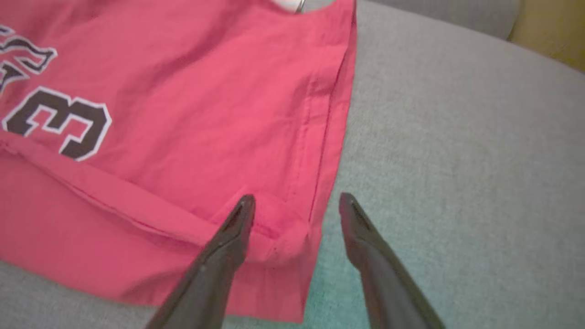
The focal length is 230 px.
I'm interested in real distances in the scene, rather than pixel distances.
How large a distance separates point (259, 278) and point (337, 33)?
0.594 ft

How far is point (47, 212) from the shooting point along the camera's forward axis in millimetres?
127

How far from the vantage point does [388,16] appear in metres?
0.209

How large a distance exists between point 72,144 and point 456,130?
10.35 inches

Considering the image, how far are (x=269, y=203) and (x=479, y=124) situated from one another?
16.9cm

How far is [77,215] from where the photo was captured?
12.6 centimetres

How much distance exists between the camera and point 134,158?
0.463ft

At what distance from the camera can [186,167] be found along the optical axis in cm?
14.1

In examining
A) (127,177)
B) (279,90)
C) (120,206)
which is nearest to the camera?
(120,206)

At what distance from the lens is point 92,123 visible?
14.5cm

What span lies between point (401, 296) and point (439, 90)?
17.6 cm

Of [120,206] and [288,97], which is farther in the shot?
[288,97]

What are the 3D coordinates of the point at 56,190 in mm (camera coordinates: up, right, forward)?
(-5, -144, 132)

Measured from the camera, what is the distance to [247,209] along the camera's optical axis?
0.096m

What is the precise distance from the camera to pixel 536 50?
11.52 inches

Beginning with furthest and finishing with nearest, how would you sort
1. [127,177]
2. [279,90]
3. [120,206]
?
[279,90]
[127,177]
[120,206]

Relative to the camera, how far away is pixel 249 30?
0.577 ft

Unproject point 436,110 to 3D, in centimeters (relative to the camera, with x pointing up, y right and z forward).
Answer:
(5.4, 10.8, 16.7)

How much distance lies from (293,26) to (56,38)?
0.195 meters

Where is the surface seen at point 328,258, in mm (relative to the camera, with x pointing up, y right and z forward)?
(-44, 21, 131)

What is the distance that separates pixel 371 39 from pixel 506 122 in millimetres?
127

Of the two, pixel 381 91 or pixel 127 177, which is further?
pixel 381 91
